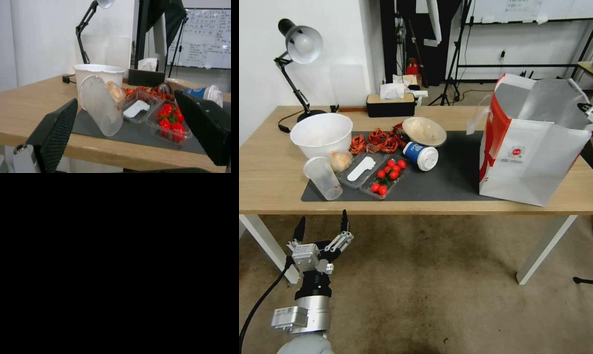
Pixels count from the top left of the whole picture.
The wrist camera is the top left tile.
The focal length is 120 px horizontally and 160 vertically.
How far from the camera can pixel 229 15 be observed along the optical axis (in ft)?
7.237

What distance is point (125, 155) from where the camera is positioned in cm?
21.6

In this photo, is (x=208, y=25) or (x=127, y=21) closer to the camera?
(x=127, y=21)

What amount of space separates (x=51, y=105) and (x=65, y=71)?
1.811 feet

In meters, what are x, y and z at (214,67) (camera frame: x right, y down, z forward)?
(2.063, -0.331, 2.387)

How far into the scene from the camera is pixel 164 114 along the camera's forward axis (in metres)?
0.326

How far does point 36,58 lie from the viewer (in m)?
0.895

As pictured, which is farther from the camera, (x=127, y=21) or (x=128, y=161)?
(x=127, y=21)

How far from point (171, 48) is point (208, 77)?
3.714 feet

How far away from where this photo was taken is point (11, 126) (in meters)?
0.265

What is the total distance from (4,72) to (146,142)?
1.016 metres

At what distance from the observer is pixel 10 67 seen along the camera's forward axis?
2.727 ft

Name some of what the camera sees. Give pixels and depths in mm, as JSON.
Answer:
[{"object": "plastic cup", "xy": [101, 105], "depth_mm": 256}]

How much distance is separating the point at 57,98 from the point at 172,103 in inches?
16.56

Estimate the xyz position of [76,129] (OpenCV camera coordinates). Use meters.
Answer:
(-0.090, 0.072, 0.272)

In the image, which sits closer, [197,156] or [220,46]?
[197,156]

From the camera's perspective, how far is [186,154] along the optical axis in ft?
0.747

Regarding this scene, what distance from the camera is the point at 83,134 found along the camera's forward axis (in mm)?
259
